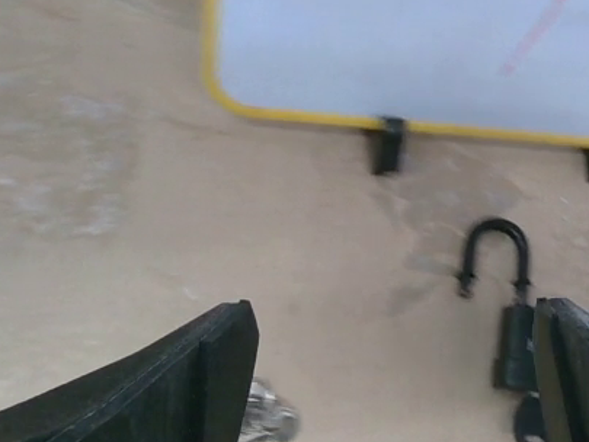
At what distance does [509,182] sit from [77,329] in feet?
0.834

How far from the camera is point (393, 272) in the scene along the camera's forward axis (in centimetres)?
35.7

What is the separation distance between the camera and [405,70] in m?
0.325

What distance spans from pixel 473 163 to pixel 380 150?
0.074 m

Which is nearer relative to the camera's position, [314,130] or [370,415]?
[370,415]

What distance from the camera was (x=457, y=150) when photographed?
1.241 feet

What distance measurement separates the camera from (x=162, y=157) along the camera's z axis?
1.158 ft

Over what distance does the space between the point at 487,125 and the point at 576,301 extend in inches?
4.99

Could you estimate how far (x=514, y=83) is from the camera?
0.333 meters

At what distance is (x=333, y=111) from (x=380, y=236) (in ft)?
0.251

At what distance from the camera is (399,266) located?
359 millimetres

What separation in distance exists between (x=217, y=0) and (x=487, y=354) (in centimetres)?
24.0

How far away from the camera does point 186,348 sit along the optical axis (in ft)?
0.376

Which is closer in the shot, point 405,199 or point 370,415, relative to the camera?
point 370,415

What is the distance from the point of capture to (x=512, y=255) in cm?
36.9

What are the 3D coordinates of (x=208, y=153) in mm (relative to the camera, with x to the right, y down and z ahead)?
(-44, -37, 357)

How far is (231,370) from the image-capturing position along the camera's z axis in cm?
13.8

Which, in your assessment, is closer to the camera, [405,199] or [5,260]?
[5,260]

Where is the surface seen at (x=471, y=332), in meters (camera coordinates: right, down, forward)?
(0.104, 0.066, 0.357)

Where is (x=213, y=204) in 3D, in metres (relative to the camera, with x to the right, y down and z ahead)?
(-0.041, -0.009, 0.352)

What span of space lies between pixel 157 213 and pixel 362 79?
0.128 m
